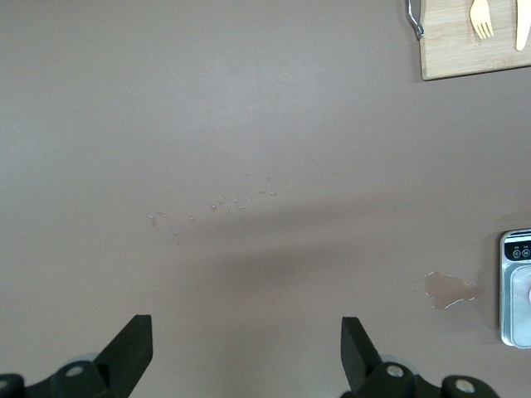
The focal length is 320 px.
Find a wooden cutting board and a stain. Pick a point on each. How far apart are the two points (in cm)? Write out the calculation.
Wooden cutting board: at (452, 50), depth ≈ 47.6 cm
Stain: at (446, 290), depth ≈ 55.1 cm
Offset across the image ≈ 38.2 cm
Depth offset = 55.1 - 47.6 = 7.5 cm
Distance = sqrt(offset across the image^2 + depth offset^2) = sqrt(38.2^2 + 7.5^2) = 38.9 cm
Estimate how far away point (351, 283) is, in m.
0.551
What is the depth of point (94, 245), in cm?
54.5
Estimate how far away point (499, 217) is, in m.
0.526
